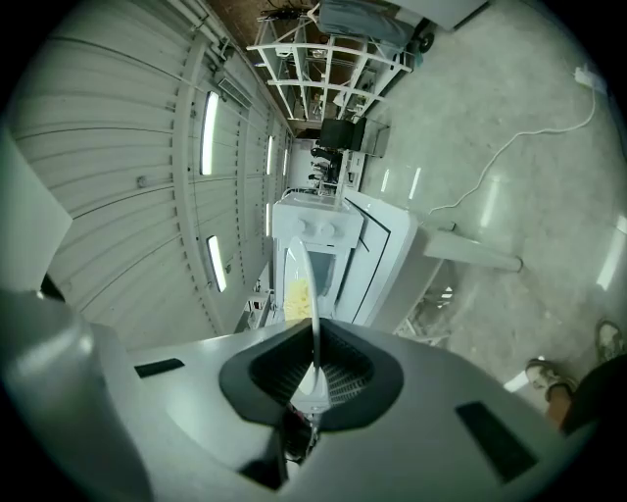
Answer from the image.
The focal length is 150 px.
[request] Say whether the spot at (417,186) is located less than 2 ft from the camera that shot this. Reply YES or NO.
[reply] NO
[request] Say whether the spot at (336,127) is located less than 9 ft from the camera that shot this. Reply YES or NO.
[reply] YES
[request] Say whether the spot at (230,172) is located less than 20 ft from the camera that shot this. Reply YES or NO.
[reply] YES
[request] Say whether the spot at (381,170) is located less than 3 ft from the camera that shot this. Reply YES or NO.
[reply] NO
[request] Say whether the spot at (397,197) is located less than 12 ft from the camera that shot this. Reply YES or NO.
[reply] YES
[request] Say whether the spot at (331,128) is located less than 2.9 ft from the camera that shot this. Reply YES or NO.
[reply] NO
